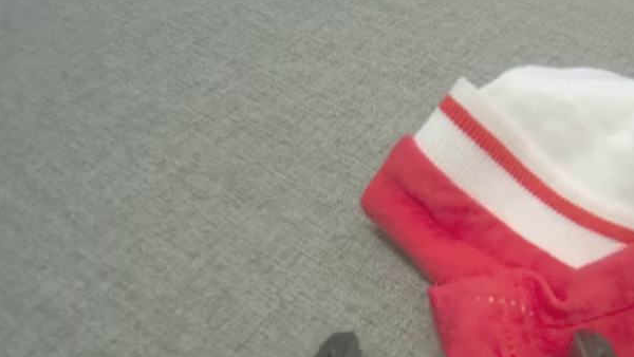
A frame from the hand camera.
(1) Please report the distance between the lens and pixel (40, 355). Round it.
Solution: 11 cm
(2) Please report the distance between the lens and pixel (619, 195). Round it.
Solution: 10 cm
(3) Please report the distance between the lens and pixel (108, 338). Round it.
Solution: 11 cm
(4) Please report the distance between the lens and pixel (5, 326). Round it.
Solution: 12 cm
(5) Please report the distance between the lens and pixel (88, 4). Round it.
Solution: 22 cm
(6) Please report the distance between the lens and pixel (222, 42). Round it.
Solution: 19 cm
